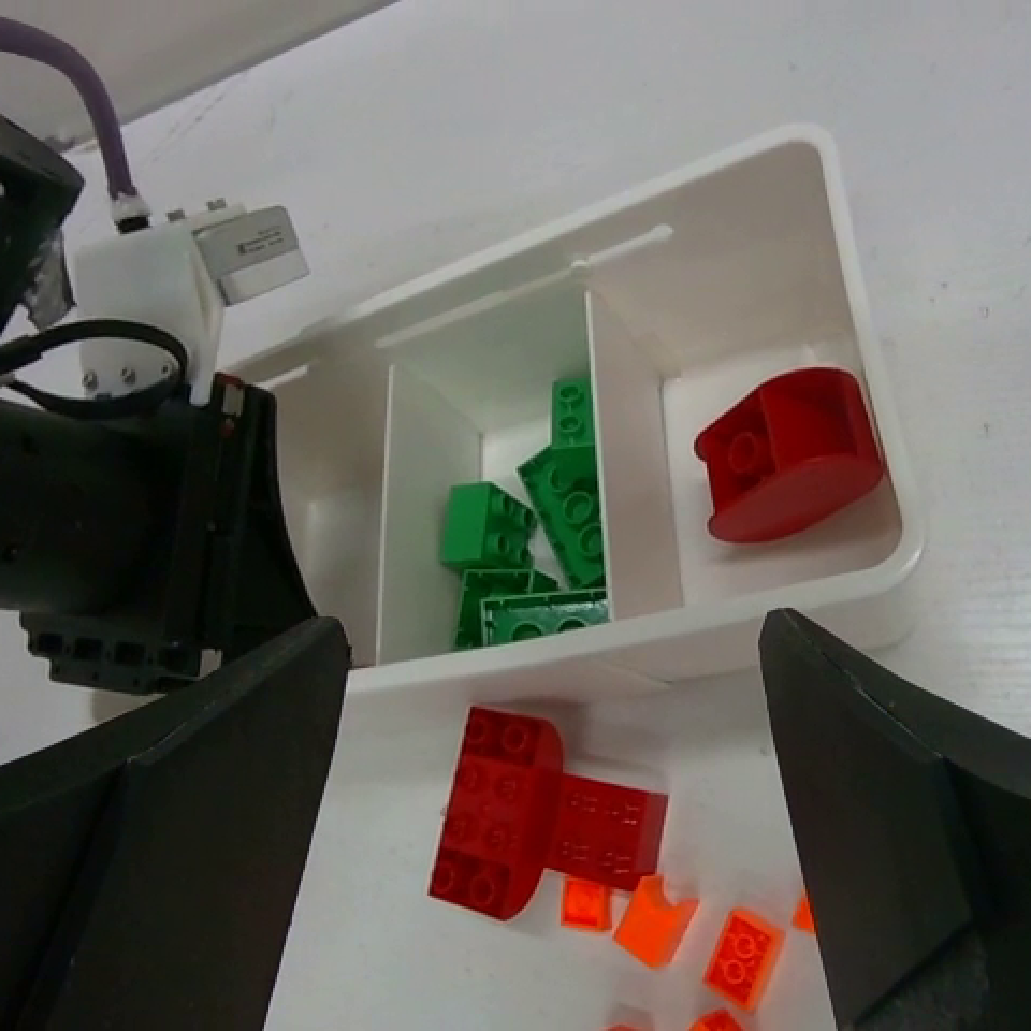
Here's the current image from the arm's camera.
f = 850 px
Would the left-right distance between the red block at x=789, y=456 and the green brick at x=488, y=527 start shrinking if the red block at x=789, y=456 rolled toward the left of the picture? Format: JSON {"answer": "yes"}
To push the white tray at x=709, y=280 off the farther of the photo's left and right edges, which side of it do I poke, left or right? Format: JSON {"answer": "right"}
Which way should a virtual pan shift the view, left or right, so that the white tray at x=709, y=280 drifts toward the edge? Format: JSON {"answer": "left"}
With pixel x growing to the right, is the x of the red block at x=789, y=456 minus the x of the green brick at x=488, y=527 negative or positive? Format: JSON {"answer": "positive"}
